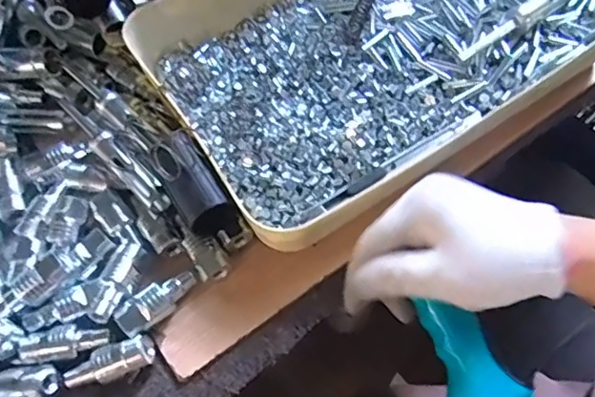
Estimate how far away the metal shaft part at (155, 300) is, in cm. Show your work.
Opposite edges: (118, 328), (194, 277)
True size ~ 5.8 cm
Apparent size = sqrt((194 - 118)**2 + (328 - 277)**2) = 92 px
Focal length ~ 550 px
Distance from the camera = focal length * true size / apparent size = 550 * 5.8 / 92 = 34.7 cm
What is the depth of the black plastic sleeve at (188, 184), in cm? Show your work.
Opposite edges: (164, 139), (223, 231)
True size ~ 7.0 cm
Apparent size = sqrt((223 - 164)**2 + (231 - 139)**2) = 109 px
Distance from the camera = focal length * true size / apparent size = 550 * 7.0 / 109 = 35.3 cm
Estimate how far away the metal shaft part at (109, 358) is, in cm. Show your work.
Opposite edges: (63, 381), (154, 346)
True size ~ 5.9 cm
Apparent size = sqrt((154 - 63)**2 + (381 - 346)**2) = 97 px
Distance from the camera = focal length * true size / apparent size = 550 * 5.9 / 97 = 33.5 cm
